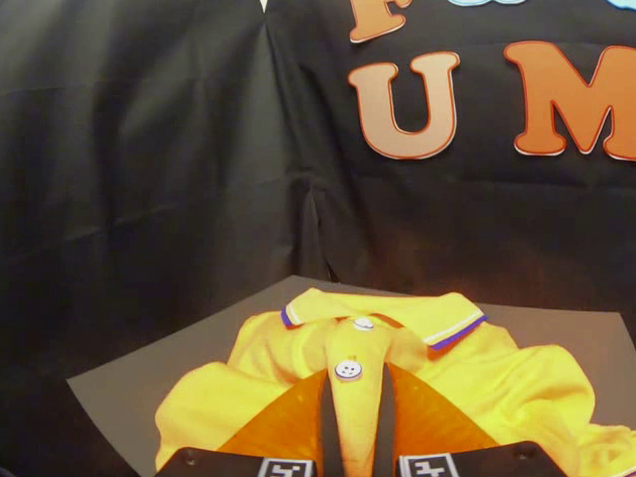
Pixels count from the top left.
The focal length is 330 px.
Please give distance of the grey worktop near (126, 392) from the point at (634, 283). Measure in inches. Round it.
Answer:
The distance is about 41 inches.
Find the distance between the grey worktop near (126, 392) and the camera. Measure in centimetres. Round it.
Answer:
26 centimetres from the camera.
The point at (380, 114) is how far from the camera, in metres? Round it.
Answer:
Somewhere near 0.84 metres.
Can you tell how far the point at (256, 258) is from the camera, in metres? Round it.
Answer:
0.91 metres or so.
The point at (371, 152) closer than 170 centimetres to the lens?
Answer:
yep
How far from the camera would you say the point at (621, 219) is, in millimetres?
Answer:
518 millimetres.
